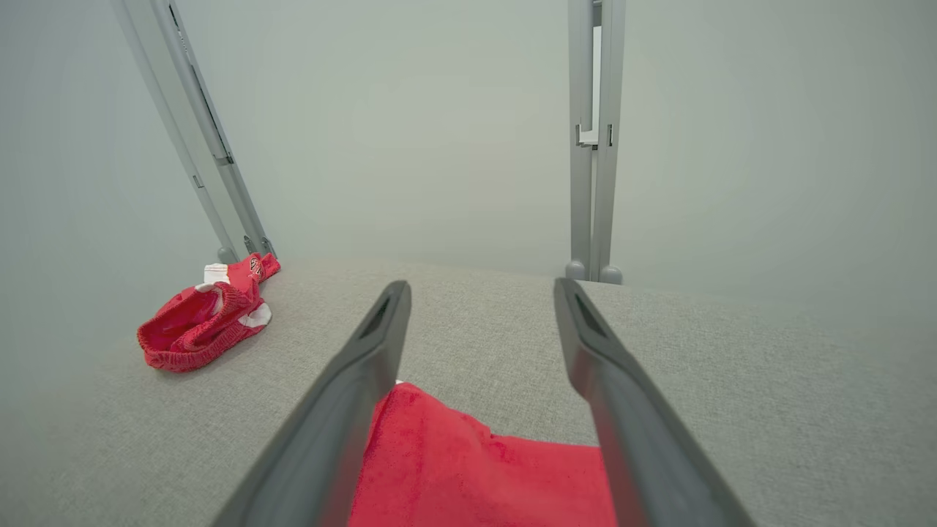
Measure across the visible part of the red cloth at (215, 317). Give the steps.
True span ≈ 7.3 cm
Opposite edges: (196, 286), (232, 345)
Span in pixels = √((232 − 196)² + (345 − 286)²) = 69 px
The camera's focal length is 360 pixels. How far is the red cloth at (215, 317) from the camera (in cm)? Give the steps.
Distance from the camera = focal length × true span ÷ span in pixels = 360 × 7.3 ÷ 69 = 38.1 cm
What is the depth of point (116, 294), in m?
0.870
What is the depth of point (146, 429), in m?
0.310
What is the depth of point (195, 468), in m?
0.266
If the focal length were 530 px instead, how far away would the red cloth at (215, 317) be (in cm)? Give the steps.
Distance from the camera = focal length × true span ÷ span in pixels = 530 × 7.3 ÷ 69 = 56.1 cm
